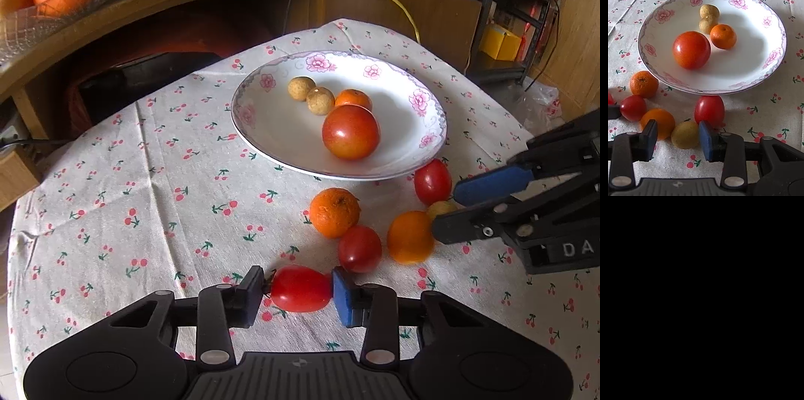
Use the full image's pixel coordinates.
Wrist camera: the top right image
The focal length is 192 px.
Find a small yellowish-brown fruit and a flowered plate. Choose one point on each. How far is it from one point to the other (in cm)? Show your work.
Small yellowish-brown fruit: pixel (685, 134), depth ≈ 17.1 cm
Flowered plate: pixel (776, 56), depth ≈ 19.0 cm
Offset across the image ≈ 12.7 cm
Depth offset = 19.0 − 17.1 = 1.9 cm
Straight-line distance = √(offset across the image² + depth offset²) = √(12.7² + 1.9²) = 12.8 cm
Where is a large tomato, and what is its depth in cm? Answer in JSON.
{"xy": [692, 49], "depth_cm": 20.2}
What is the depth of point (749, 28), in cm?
24.6
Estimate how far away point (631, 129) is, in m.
0.206
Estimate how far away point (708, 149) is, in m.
0.097
